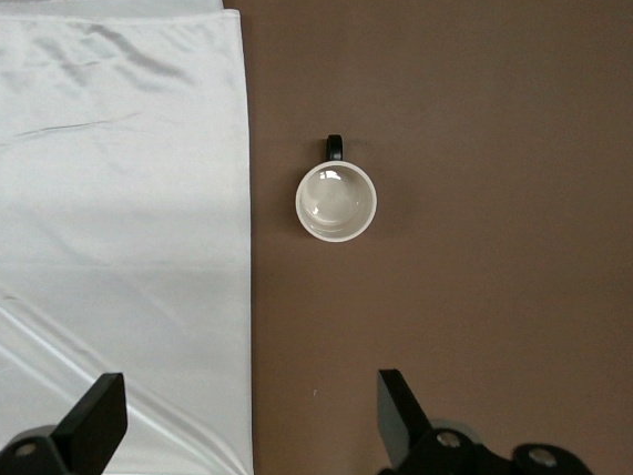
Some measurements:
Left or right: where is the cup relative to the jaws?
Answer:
Easy: right.
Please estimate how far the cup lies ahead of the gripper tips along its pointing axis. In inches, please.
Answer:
I'd say 16.7 inches.
